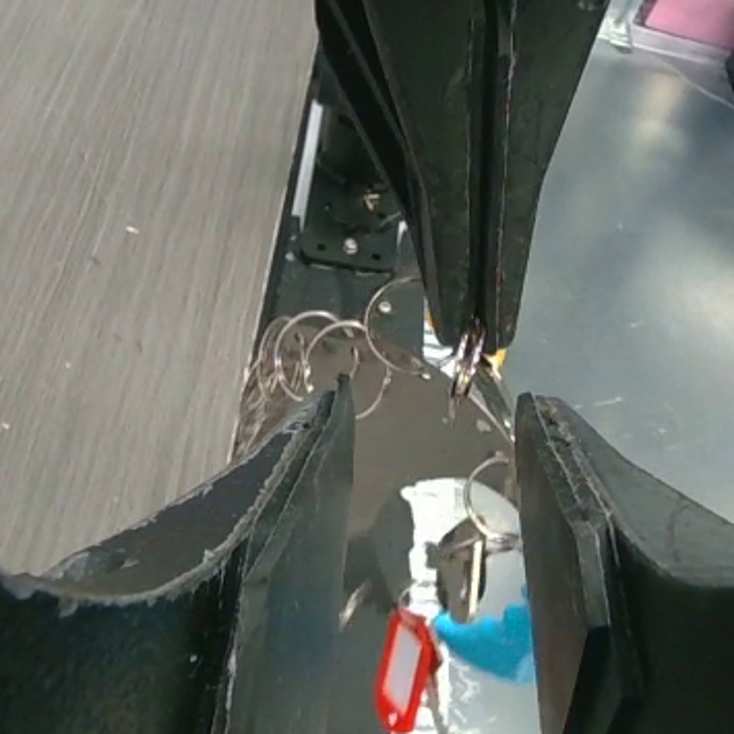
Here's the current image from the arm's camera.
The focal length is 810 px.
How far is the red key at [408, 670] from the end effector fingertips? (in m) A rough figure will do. 0.34 metres
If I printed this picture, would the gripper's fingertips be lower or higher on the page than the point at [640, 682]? higher
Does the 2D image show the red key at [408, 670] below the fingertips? yes
